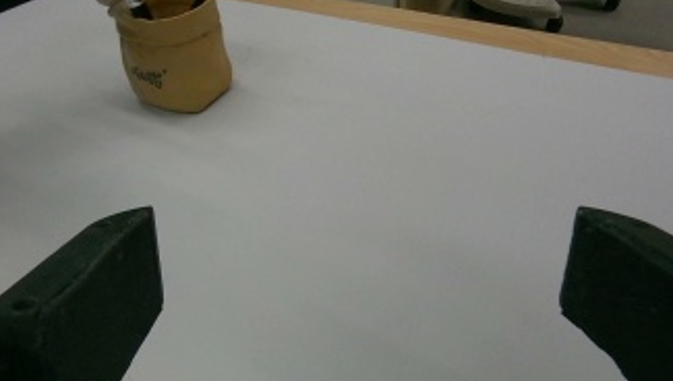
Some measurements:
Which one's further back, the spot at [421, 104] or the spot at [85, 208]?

The spot at [421, 104].

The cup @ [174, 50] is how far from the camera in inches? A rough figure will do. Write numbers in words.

Thirteen inches.

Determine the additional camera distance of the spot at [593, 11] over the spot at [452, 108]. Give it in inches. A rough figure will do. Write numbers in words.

Sixty-one inches.

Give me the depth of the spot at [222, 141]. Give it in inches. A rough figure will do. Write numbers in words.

Thirteen inches.

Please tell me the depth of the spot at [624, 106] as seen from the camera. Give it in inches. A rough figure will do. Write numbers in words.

Thirteen inches.

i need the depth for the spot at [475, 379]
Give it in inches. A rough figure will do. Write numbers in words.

Eight inches.

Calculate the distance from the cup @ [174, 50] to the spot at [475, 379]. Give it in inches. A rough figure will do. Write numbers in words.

Eleven inches.

